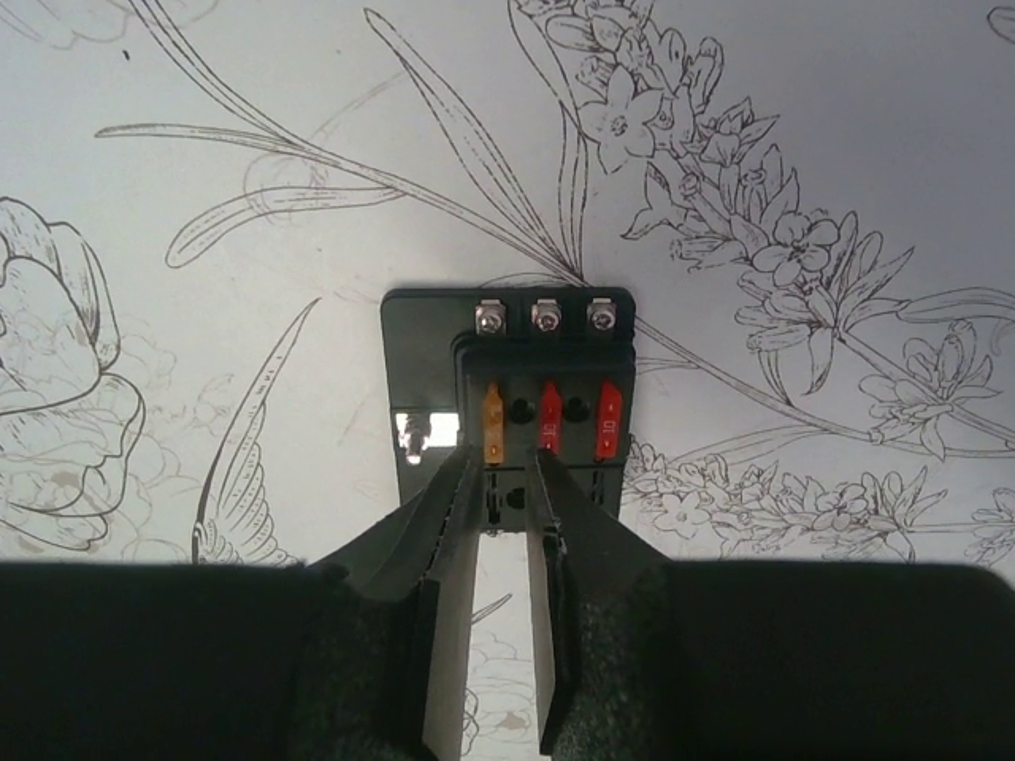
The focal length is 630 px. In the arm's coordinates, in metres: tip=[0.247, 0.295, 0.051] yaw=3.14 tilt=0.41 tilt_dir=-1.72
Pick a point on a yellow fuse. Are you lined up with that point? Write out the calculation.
Yellow fuse: at (492, 405)
Going straight down, the gripper lands at: (486, 416)
Gap right in the picture ≈ 0.002 m
Gap up in the picture ≈ 0.004 m
Picture right, in the arm's axes = (cos(yaw), sin(yaw)) = (cos(3.14), sin(3.14)) = (-1.000, 0.002)
Picture up, in the arm's axes = (-sin(yaw), cos(yaw)) = (-0.002, -1.000)
Move = gap right × picture right + gap up × picture up = 0.002 × (-1.000, 0.002) + 0.004 × (-0.002, -1.000) = (-0.002, -0.004) m
New position = tip + move = (0.247, 0.295) + (-0.002, -0.004) = (0.245, 0.291) m
Length of the move = √((-0.002)² + (-0.004)²) = 0.004 m
Lined up (within 0.02 m)? 0.004 < 0.02, so yes
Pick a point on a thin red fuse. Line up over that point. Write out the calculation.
Thin red fuse: at (611, 403)
Going straight down, the gripper lands at: (486, 416)
Gap right in the picture ≈ 0.034 m
Gap up in the picture ≈ 0.002 m
Picture right, in the arm's axes = (cos(yaw), sin(yaw)) = (cos(3.14), sin(3.14)) = (-1.000, 0.002)
Picture up, in the arm's axes = (-sin(yaw), cos(yaw)) = (-0.002, -1.000)
Move = gap right × picture right + gap up × picture up = 0.034 × (-1.000, 0.002) + 0.002 × (-0.002, -1.000) = (-0.034, -0.002) m
New position = tip + move = (0.247, 0.295) + (-0.034, -0.002) = (0.213, 0.293) m
Length of the move = √((-0.034)² + (-0.002)²) = 0.034 m
Lined up to begin with (within 0.02 m)? 0.034 ≥ 0.02, so no
